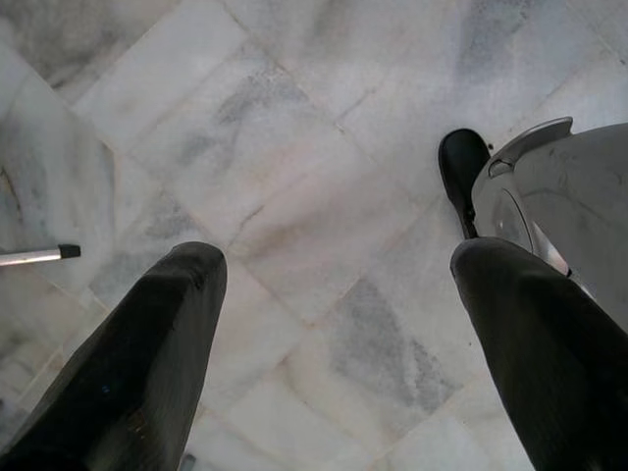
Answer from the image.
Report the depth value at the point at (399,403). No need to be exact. 26 inches
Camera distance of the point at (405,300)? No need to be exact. 25 inches
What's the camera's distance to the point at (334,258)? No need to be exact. 25 inches
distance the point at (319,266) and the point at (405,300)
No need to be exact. 6 inches
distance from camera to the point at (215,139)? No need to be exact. 25 inches
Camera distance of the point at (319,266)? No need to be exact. 25 inches
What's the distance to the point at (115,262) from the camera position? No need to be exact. 28 inches
